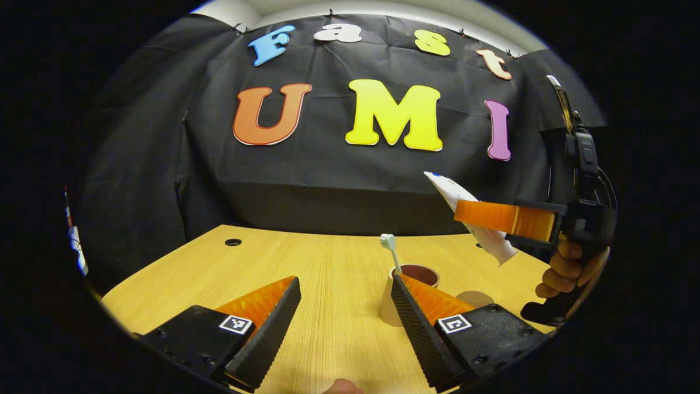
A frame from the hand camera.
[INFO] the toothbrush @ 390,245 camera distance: 204mm
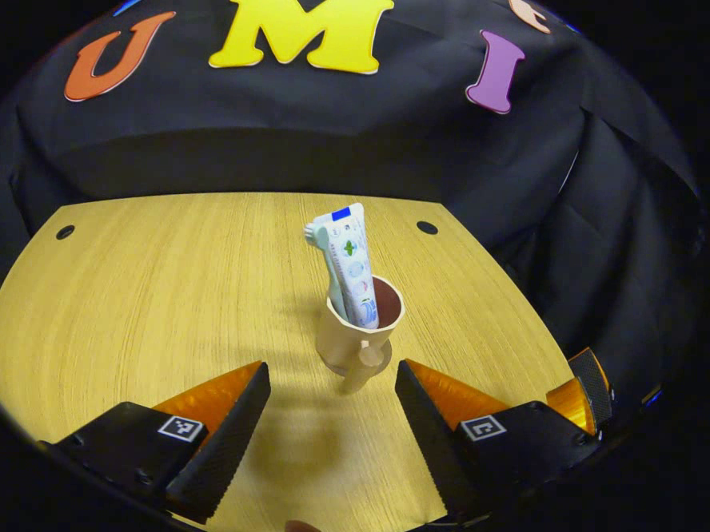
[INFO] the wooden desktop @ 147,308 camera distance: 234mm
